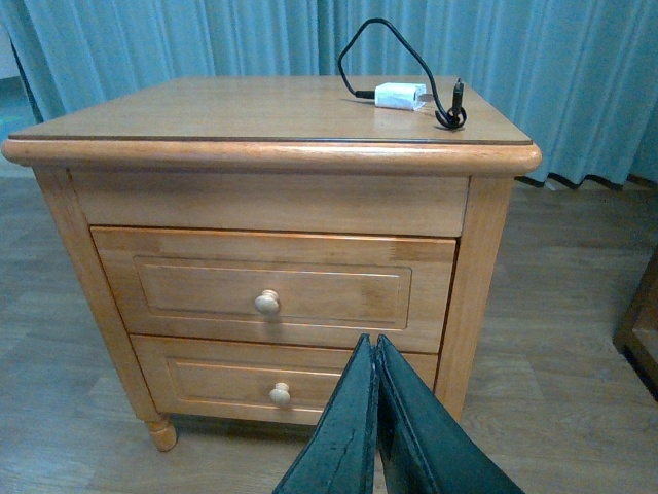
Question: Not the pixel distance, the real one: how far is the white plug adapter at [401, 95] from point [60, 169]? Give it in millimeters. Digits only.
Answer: 340

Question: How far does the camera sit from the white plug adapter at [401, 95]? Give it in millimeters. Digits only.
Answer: 423

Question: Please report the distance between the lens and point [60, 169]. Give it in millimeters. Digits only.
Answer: 379

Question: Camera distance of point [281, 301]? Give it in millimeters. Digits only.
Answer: 435

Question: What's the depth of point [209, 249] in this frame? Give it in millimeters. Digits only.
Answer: 410

